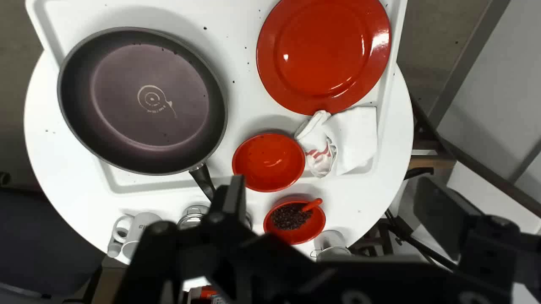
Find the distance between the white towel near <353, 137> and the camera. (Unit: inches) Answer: 27.9 inches.
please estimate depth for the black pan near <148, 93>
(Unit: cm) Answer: 63.1 centimeters.
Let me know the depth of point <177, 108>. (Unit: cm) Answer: 65.4 centimeters.
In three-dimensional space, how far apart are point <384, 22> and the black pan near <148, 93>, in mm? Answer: 476 millimeters.
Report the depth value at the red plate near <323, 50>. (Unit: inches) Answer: 23.8 inches.
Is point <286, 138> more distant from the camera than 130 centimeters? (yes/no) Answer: No.
